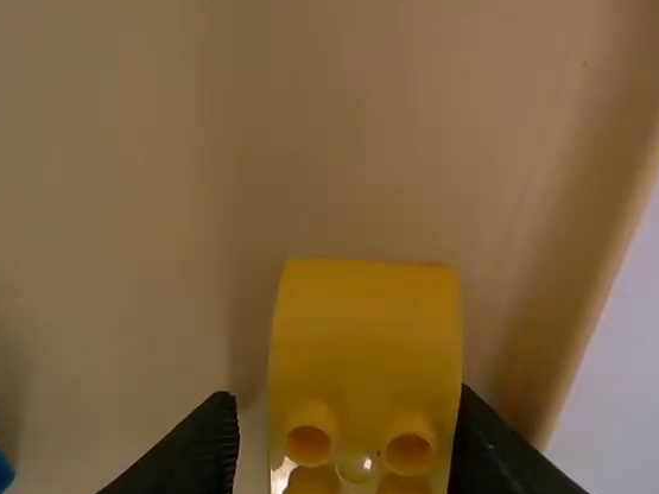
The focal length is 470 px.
How far is the tan wooden tray at 399,99 from where the picture was taken in meters? Roughly is fine. Digits only. Answer: 0.08
Tell me the distance between the camera and the point at 169,293. Report lengths in meters. Roughly is fine. Digits only. Answer: 0.10
Distance of the point at 0,238 from the lens in meters? Roughly is fine. Digits only. Answer: 0.10
I need the actual distance from the point at 359,368 to the point at 404,111, not the on-screen one. Report lengths in meters. Roughly is fine. Digits only. Answer: 0.05
Work out how far the point at 219,312 is from the camera's viewpoint. Report lengths in meters. Roughly is fine. Digits only. Answer: 0.10
How far away does the point at 54,339 sit from the point where this was shot in meters? Roughly is fine. Digits only. Answer: 0.11
The point at 404,111 — depth in meters? Roughly is fine. Digits only. Answer: 0.08
What's the range from the camera to the point at 146,278 in meters? Roughly is fine. Digits only. Answer: 0.10
